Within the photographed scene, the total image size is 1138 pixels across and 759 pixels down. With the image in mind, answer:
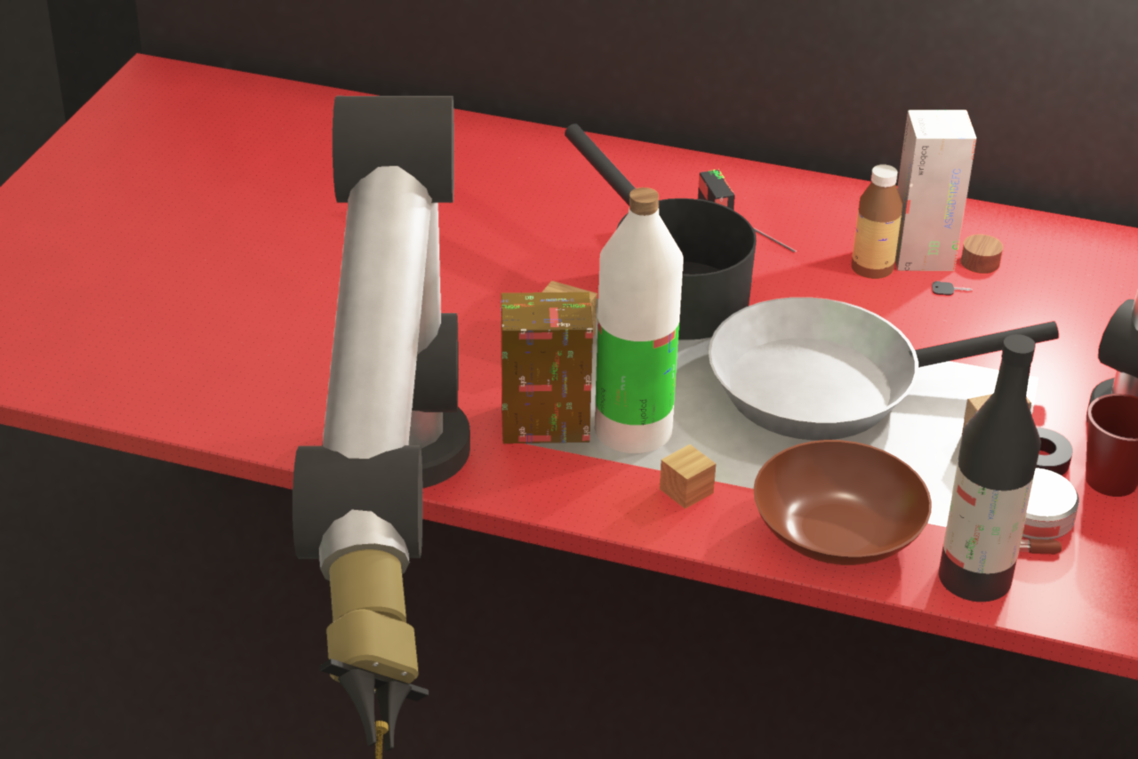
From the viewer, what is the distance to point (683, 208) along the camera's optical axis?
2.482 metres

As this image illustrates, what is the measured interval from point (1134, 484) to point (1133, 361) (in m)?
0.135

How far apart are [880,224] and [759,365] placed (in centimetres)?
25.7

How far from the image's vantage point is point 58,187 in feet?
8.690

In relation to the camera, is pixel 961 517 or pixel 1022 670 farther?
pixel 1022 670

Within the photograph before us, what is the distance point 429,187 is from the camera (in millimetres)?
1961

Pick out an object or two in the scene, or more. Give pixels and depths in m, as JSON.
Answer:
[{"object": "bolt", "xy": [380, 731], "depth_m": 1.762}, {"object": "key", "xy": [946, 288], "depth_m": 2.492}]

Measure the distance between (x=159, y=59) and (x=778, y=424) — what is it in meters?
1.196

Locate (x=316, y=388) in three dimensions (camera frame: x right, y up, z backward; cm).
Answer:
(-29.1, -1.1, -231.5)

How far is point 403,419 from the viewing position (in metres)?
1.901

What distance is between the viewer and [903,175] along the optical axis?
2.487m

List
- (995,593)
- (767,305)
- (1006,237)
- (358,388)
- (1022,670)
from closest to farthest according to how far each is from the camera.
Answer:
1. (358,388)
2. (995,593)
3. (767,305)
4. (1006,237)
5. (1022,670)

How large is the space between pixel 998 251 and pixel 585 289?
1.712ft

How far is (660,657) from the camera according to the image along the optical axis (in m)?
3.096

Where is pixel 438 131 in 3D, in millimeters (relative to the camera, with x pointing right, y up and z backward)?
(-126, 240, -1942)

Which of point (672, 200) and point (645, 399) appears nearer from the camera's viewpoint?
point (645, 399)

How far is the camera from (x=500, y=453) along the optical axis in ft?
7.309

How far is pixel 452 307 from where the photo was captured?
244.8 cm
